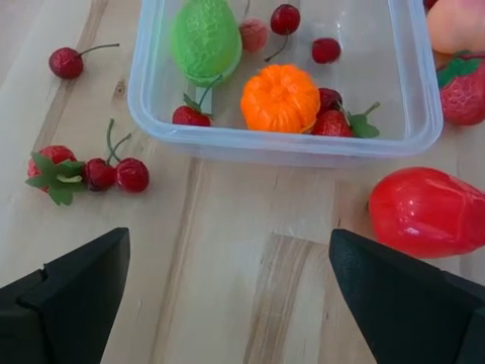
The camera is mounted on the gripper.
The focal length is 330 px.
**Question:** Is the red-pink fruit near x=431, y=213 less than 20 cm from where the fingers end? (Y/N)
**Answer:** Y

